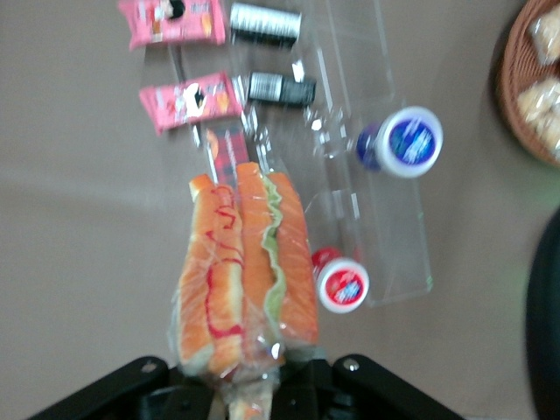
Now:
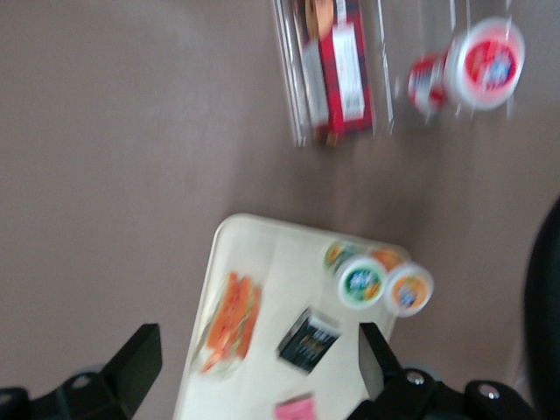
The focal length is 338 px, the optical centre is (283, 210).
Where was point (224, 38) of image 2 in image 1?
[180, 218]
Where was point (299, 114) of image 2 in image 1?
hidden
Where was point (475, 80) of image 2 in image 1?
[334, 298]
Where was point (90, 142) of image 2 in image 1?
[81, 298]
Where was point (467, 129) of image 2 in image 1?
[377, 269]
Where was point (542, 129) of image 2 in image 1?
[438, 264]
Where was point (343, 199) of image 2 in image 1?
hidden
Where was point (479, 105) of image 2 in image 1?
[339, 310]
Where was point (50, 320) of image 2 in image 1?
out of view
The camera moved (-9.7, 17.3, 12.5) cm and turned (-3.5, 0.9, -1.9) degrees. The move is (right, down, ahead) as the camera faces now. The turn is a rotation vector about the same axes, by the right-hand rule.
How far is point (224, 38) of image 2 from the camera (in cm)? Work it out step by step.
Match in image 1: (180, 218)
Lens distortion: small
Corrected for the turn = (180, 218) rotated by (3.5, -0.9, 1.9) degrees = (174, 194)
Disparity in y = 194 - 38 = 156 px
Pixels from centre = 194 - 210 = -16 px
Depth = (focal length * move down - pixels from centre * move ahead) / disparity = (338 * 17.3 - (-16) * 12.5) / 156 = (5847.4 - (-200)) / 156 = 6047.4 / 156 = 38.8 cm
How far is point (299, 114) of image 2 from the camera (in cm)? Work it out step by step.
Match in image 1: hidden, so can't triangulate
Depth ~ 40.8 cm
